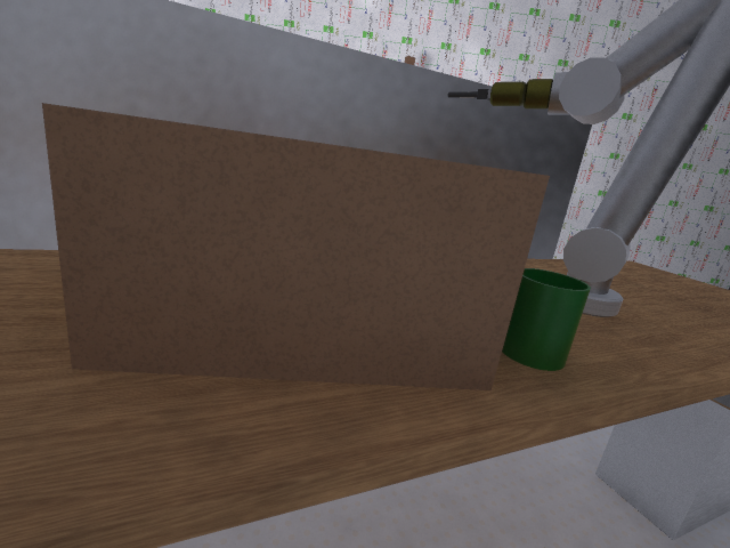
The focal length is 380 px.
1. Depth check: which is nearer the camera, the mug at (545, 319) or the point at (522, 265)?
The point at (522, 265) is the nearer one.
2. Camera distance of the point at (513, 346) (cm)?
Around 46.7 cm.
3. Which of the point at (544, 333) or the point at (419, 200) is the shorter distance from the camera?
The point at (419, 200), by the look of it.
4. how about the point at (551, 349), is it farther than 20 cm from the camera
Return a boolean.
true
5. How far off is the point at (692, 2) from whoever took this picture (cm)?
It's roughly 55.6 cm from the lens.
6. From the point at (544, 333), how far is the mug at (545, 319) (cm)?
I'd say 1.8 cm.
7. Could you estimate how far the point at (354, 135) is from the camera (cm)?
Roughly 105.5 cm.
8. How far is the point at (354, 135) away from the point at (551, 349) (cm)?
I'd say 81.2 cm.
